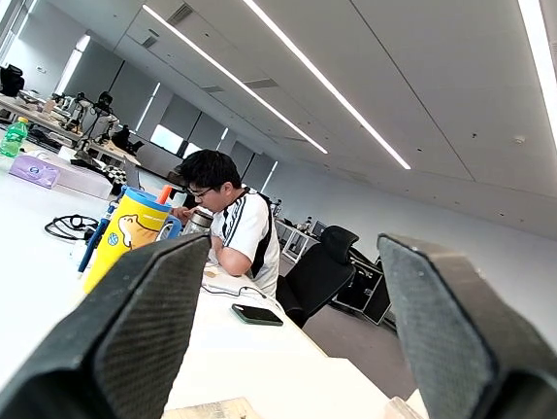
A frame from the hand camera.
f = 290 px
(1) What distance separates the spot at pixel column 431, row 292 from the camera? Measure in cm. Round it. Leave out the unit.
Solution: 6
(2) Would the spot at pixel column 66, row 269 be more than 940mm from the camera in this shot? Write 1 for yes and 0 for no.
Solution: 0
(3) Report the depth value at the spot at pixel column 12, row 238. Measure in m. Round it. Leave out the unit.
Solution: 0.60
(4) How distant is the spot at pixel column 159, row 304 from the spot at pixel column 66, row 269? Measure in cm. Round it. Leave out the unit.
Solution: 66
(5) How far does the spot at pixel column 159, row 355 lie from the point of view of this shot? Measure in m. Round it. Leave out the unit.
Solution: 0.07
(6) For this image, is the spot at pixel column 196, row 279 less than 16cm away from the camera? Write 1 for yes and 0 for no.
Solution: 1
